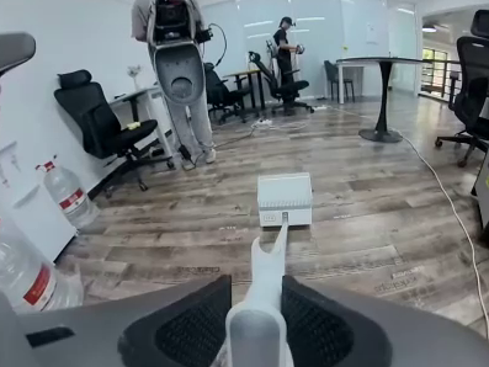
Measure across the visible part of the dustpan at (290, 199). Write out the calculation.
Physical size ≈ 21.6 cm
Endpoints: (258, 201), (312, 199)
Size in pixels = sqrt((312 - 258)^2 + (201 - 199)^2) = 54 px
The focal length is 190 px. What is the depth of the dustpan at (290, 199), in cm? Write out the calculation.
Depth = focal length * physical size / size in pixels = 190 * 21.6 / 54 = 76.0 cm
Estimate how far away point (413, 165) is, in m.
1.08
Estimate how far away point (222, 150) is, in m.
1.74
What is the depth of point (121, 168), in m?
1.69
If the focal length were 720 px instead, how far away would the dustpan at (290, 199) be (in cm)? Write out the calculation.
Depth = focal length * physical size / size in pixels = 720 * 21.6 / 54 = 288.0 cm
